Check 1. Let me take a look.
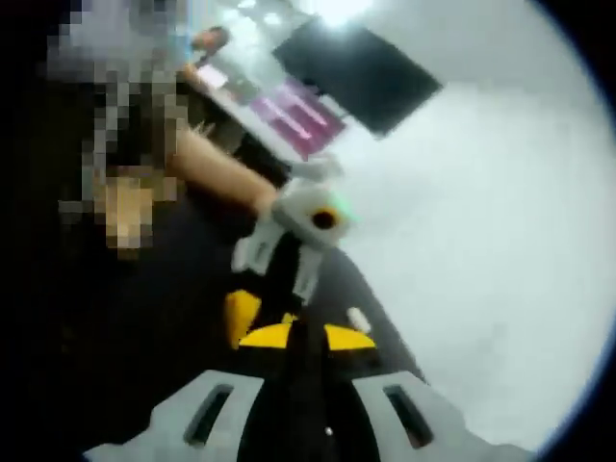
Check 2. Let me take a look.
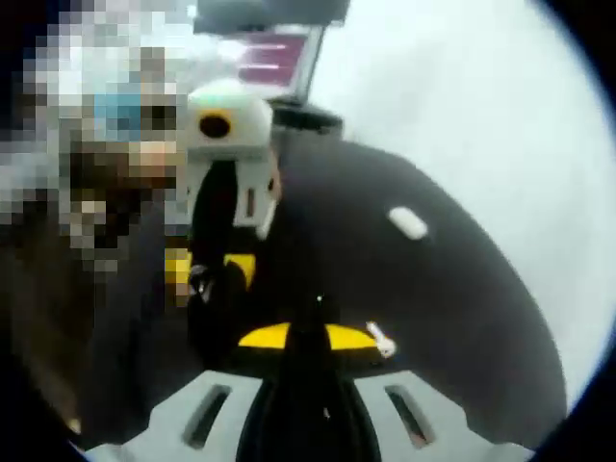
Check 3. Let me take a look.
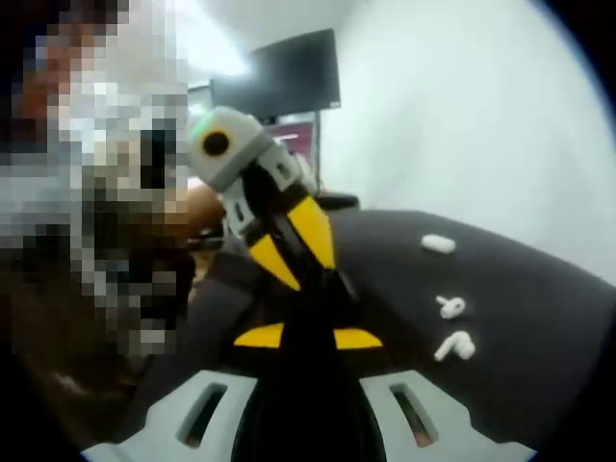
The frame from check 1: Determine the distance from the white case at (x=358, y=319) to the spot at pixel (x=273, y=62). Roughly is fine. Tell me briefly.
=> 2086 mm or so.
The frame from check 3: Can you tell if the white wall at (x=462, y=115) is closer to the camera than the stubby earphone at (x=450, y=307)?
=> nope
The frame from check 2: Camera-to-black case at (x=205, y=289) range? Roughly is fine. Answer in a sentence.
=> The black case at (x=205, y=289) sits about 113 mm away.
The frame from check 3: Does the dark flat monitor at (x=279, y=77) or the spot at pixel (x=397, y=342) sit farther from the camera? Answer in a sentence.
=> The dark flat monitor at (x=279, y=77) is more distant.
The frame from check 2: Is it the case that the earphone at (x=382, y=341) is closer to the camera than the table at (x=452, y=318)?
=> yep
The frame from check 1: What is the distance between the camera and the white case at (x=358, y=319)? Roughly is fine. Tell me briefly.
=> Roughly 359 mm.
